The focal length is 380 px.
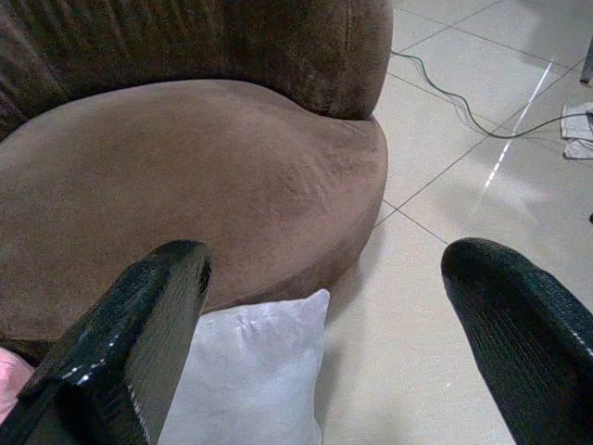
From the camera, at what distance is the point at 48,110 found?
69.9 centimetres

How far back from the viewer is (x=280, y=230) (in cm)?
49.9

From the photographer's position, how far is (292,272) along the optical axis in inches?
19.67

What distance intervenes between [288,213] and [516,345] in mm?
443

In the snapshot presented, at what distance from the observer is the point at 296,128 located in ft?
2.055

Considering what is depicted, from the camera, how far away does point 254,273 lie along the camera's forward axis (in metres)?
0.475

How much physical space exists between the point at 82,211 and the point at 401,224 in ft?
2.473

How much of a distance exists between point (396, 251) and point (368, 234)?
0.333 m

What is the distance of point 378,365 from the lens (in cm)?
76.6

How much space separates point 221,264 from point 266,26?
0.433 m

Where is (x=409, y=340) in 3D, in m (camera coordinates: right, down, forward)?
(0.236, 0.249, 0.798)

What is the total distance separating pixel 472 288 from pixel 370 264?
0.846 meters

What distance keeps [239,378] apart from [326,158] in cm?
33.6

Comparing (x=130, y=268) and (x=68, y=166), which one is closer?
(x=130, y=268)

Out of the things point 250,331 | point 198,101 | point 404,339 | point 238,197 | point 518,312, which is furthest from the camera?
point 404,339

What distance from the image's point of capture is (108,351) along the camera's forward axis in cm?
5.7

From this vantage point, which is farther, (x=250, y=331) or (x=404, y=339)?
(x=404, y=339)

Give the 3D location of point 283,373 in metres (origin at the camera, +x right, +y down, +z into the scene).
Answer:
(-0.016, 0.165, 0.416)

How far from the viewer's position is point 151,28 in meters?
0.683

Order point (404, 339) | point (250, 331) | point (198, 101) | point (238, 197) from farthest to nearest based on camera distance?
point (404, 339) > point (198, 101) > point (238, 197) > point (250, 331)

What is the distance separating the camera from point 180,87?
0.721 m

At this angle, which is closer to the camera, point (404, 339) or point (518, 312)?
point (518, 312)

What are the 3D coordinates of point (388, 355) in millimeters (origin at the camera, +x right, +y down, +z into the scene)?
(188, 273, 778)
